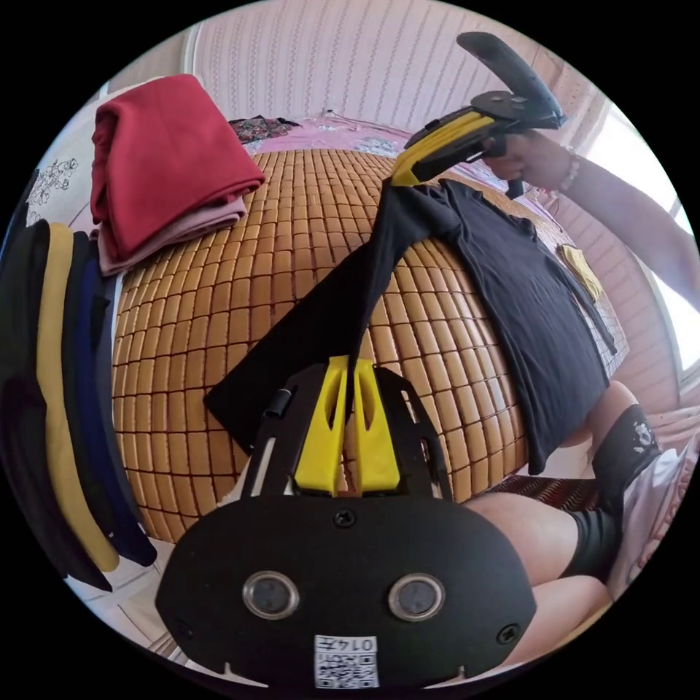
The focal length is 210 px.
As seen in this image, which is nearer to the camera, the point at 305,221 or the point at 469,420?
the point at 469,420

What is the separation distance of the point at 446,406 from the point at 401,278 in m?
0.185

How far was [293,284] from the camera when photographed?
0.818 feet

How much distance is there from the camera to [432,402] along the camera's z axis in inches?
8.56

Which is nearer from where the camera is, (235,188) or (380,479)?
(380,479)

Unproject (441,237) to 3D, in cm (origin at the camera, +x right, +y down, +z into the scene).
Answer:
(17.6, -23.6, 34.3)

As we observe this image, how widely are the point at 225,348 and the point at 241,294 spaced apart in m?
0.076

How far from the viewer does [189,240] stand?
0.899 ft

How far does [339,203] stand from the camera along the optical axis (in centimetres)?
34.6

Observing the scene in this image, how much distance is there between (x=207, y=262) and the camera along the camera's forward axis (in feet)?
0.833

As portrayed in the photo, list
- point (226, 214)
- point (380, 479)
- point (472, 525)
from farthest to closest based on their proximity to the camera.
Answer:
point (226, 214) > point (380, 479) > point (472, 525)

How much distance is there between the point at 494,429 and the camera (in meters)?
0.221

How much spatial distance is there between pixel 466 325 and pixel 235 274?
335 millimetres

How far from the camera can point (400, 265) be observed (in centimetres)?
28.8

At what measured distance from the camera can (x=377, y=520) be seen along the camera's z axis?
4.6 cm

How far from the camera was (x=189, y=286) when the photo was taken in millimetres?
233

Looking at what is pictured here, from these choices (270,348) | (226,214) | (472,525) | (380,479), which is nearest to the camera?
(472,525)

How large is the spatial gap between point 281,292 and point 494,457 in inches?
13.66

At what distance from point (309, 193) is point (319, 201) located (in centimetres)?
4.7

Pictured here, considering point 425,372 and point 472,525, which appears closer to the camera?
point 472,525

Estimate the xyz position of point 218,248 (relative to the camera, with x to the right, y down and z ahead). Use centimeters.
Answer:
(-21.9, -17.8, 26.7)

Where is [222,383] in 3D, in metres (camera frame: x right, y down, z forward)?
(-0.142, 0.028, 0.197)

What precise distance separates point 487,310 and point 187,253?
0.517 m
